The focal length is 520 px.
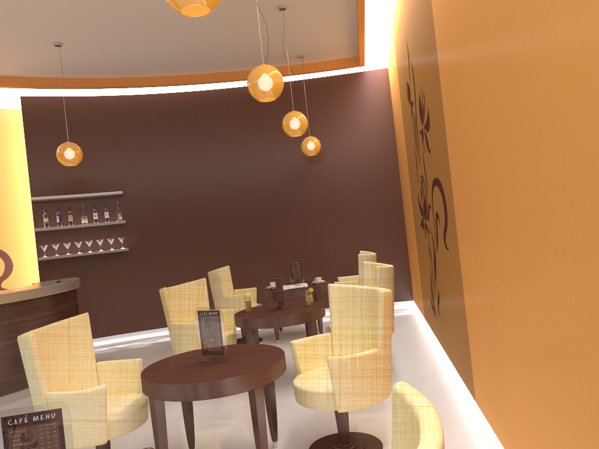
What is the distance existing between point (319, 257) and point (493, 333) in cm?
557

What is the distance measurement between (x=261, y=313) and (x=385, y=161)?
4.18m

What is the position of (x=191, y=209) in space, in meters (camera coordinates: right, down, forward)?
(-1.72, -0.25, 8.29)

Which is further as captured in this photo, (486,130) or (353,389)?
(353,389)

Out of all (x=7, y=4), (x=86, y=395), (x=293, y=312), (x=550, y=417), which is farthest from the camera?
(x=7, y=4)

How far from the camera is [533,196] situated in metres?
1.92

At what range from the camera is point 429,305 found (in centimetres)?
591

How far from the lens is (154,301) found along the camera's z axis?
8138mm

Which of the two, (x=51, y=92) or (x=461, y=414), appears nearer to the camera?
(x=461, y=414)

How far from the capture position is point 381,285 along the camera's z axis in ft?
15.4

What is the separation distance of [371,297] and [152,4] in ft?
13.5

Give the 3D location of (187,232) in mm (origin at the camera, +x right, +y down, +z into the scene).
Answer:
(-1786, 126, 8269)

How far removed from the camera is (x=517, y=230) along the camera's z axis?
2.16 meters

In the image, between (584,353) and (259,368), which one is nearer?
(584,353)

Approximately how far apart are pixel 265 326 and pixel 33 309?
106 inches

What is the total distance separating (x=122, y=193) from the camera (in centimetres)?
789

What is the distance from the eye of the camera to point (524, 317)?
7.24 feet

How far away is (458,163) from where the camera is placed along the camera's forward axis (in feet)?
10.8

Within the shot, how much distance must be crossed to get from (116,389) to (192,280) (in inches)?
188

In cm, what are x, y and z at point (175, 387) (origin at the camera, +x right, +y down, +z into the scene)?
(-66, 87, 277)

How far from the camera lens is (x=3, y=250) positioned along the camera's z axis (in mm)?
8018

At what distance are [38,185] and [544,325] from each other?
7.49 m

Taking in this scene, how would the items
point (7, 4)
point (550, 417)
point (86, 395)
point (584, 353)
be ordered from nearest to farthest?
point (584, 353)
point (550, 417)
point (86, 395)
point (7, 4)
